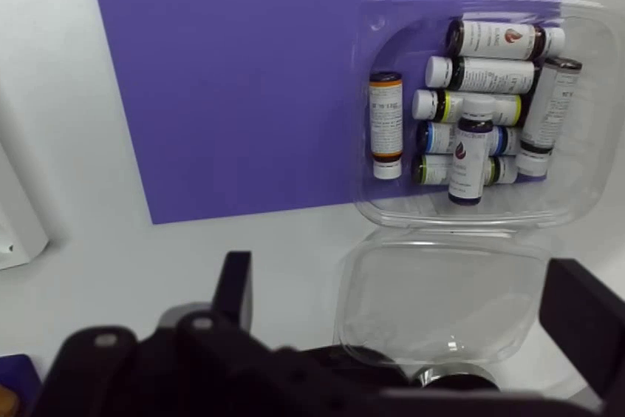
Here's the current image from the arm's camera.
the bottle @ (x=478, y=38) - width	23 mm
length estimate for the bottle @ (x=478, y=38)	81 mm
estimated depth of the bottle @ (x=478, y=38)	370 mm
